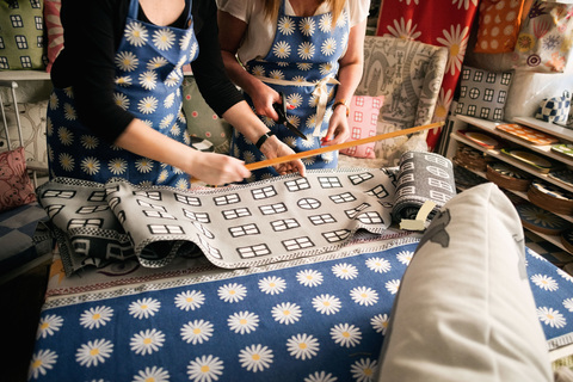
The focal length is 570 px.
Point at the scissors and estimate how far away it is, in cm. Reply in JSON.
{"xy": [283, 116], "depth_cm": 176.6}
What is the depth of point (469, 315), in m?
0.965
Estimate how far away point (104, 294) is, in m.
1.245
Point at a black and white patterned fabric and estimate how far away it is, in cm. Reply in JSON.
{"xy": [216, 219], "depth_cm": 147.9}
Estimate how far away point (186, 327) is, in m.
1.187
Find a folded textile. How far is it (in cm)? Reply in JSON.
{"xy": [423, 184], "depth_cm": 155.4}
